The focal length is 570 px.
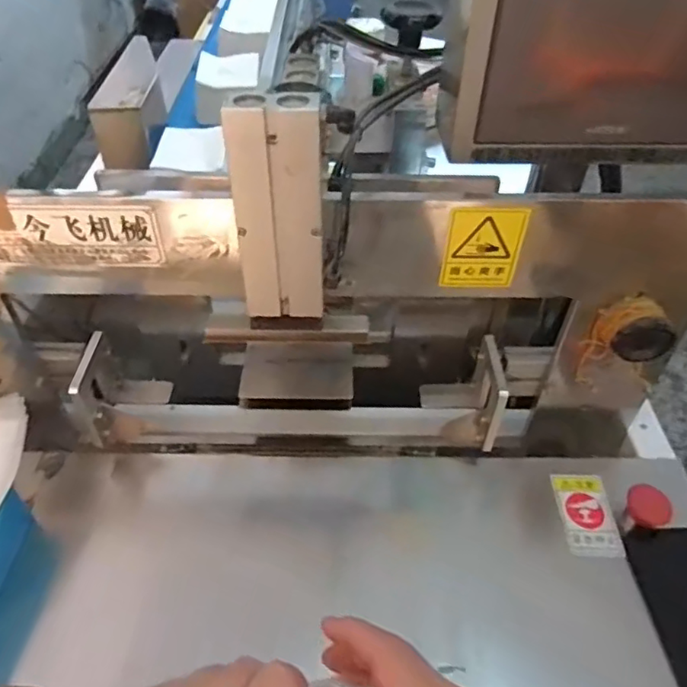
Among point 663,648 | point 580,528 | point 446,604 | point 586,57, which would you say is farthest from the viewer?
point 446,604

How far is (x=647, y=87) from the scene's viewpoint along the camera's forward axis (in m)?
0.406

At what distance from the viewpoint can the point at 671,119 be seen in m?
0.423

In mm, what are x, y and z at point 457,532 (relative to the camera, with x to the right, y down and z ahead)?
(126, 204, 671)

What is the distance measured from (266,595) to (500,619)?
0.253 metres

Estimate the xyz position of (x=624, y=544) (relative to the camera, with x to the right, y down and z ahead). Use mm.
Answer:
(258, 181, 558)

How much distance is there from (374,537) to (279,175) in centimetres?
48.6

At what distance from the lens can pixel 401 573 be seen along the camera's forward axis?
681 mm

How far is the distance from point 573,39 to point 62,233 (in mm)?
406

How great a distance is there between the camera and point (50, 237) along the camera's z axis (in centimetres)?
43.7

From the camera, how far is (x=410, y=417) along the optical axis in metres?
0.662

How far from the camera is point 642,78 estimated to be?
40.1cm

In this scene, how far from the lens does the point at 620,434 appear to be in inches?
25.69

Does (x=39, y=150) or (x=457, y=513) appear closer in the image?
(x=457, y=513)

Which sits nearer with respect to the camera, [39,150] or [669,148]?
[669,148]

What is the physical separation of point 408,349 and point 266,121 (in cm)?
43.4

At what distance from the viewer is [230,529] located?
71.3 cm

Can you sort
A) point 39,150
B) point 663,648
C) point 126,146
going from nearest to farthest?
point 663,648 < point 126,146 < point 39,150

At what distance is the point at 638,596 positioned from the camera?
0.538 m

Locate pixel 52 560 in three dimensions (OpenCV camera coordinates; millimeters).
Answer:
(-292, 213, 599)

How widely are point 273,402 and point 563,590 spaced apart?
1.089 ft

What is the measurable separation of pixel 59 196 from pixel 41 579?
0.383 metres

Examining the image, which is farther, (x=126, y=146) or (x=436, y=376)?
(x=126, y=146)
